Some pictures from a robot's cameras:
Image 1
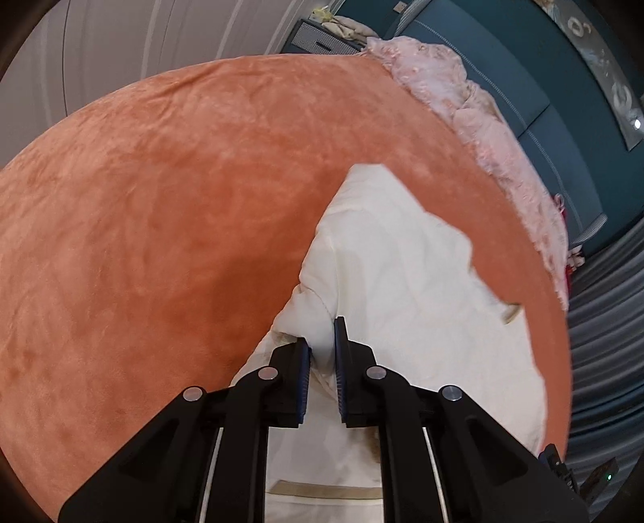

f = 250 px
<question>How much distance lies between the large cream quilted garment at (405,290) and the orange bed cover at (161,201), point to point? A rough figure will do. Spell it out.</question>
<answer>twenty-one centimetres</answer>
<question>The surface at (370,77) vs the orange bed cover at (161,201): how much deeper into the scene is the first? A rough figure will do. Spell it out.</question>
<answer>forty-two centimetres</answer>
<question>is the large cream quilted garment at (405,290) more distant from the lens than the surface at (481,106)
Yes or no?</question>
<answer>no</answer>
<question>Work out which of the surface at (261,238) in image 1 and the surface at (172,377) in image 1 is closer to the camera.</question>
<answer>the surface at (172,377) in image 1</answer>
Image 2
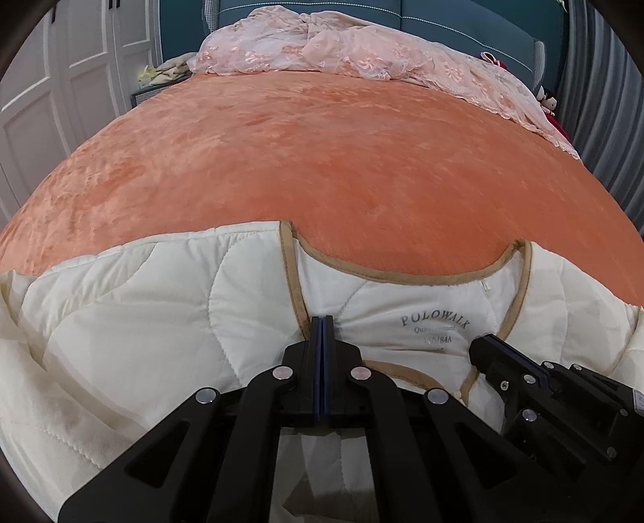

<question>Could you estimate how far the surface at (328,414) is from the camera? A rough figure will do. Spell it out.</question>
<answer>six centimetres</answer>
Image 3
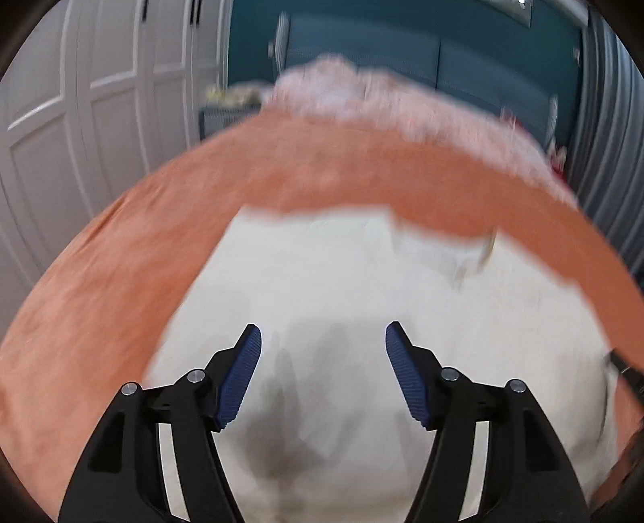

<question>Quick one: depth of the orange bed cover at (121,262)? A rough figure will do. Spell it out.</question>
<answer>twenty-two centimetres</answer>
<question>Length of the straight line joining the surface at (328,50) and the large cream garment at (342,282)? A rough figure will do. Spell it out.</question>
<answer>one hundred forty-two centimetres</answer>
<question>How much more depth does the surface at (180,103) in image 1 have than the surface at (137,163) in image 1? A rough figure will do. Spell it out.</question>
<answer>four centimetres</answer>
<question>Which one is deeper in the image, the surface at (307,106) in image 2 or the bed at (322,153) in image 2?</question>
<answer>the surface at (307,106) in image 2</answer>
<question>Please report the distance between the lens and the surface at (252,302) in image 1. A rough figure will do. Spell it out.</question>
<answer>sixteen centimetres</answer>
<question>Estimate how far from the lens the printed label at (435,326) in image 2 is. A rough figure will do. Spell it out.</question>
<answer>ten centimetres</answer>
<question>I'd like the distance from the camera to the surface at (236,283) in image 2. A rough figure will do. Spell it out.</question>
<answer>eleven centimetres</answer>
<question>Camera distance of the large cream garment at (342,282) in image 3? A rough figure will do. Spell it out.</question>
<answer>twenty-two centimetres</answer>
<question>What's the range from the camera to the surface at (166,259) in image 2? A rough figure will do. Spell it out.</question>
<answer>eleven centimetres</answer>
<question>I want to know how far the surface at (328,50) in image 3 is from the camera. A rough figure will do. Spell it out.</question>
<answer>one hundred centimetres</answer>
